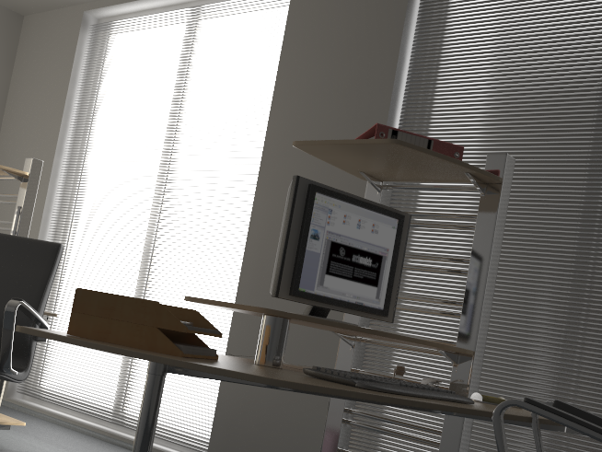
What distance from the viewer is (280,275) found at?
2.44 metres

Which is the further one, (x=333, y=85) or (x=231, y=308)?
(x=333, y=85)

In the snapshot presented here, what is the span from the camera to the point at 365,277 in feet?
8.71

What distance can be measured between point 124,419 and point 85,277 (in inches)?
42.2

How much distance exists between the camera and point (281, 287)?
2.44m

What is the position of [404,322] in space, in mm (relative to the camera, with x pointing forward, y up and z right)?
(3961, -468, 500)

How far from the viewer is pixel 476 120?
398cm

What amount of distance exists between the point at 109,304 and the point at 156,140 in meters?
3.56

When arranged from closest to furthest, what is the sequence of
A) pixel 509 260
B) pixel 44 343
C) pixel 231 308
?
1. pixel 231 308
2. pixel 509 260
3. pixel 44 343

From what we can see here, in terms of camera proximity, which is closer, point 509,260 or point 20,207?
point 509,260

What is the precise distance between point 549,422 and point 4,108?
17.8 feet

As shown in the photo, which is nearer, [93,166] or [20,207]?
[20,207]

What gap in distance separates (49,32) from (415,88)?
3.34 m

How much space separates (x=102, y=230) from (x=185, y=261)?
2.56ft

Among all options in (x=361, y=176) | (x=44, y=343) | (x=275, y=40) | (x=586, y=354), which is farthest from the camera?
(x=44, y=343)

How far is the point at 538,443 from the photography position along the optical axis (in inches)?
82.7

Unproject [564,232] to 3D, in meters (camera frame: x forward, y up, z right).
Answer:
(3.60, -0.03, 1.13)

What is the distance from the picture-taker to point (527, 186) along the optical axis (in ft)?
12.3

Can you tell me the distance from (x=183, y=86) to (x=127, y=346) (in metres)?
3.67

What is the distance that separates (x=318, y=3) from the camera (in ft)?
15.3

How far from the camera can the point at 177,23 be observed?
5.65 metres

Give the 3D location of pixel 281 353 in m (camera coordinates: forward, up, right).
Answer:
(2.23, -0.35, -0.05)

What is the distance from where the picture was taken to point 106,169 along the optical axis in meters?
5.60
